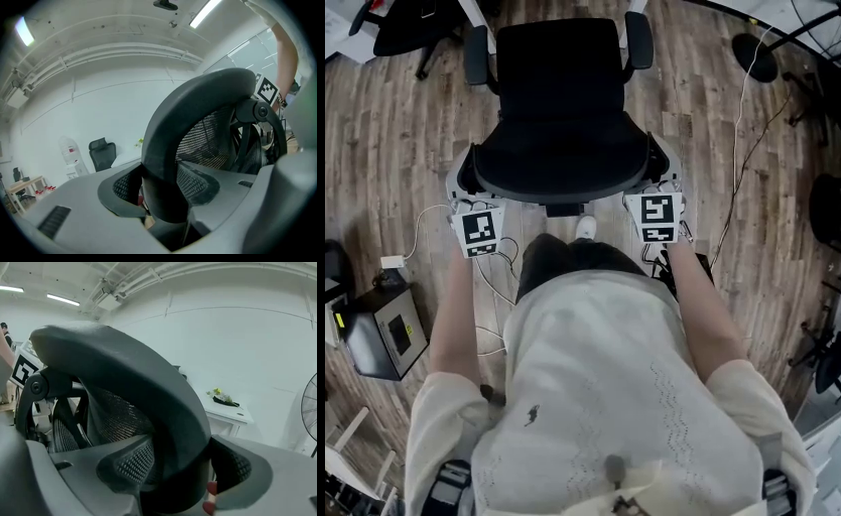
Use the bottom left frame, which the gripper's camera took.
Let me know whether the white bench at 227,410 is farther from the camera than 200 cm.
Nope
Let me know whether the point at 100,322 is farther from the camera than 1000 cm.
Nope
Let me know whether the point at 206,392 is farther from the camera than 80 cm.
Yep
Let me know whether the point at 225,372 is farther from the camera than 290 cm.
Nope
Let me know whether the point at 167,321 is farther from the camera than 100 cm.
Yep
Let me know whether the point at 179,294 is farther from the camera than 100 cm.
Yep
